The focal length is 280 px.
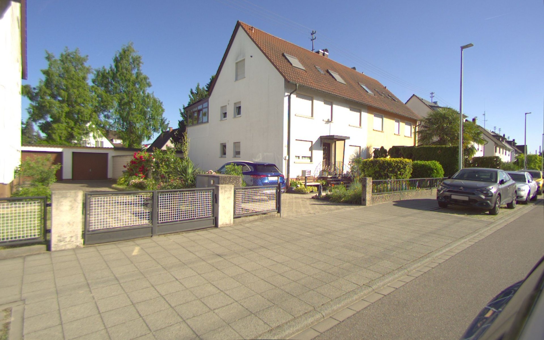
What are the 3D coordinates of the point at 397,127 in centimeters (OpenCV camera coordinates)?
(1143, -339, 2500)

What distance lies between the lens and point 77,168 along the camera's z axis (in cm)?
2186

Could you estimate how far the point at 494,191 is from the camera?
30.1 ft

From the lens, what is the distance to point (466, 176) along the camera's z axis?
11635 millimetres

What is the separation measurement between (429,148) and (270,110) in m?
10.9

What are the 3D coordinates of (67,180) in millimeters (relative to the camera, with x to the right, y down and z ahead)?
(-14968, 1021, 20954)

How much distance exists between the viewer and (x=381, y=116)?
23.2m

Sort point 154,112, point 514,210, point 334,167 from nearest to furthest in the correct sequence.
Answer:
point 514,210 → point 334,167 → point 154,112

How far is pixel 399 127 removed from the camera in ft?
82.9

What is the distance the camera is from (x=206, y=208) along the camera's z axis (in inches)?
245

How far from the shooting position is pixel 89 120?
35.6 meters

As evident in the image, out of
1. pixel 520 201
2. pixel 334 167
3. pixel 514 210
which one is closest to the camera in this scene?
pixel 514 210

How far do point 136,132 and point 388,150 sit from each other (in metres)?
32.2

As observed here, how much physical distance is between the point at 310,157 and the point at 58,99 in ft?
115

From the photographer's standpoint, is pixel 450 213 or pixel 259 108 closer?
pixel 450 213

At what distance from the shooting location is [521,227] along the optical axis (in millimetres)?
7294

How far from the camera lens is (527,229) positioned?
701 cm

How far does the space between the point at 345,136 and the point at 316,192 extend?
4.86m

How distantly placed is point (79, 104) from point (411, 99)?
141ft

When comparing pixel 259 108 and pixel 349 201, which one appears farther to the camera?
pixel 259 108

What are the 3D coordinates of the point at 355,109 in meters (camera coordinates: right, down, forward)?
(6.38, -4.03, 20.69)

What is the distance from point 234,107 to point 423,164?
12.6 m

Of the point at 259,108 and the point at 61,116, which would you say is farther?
the point at 61,116
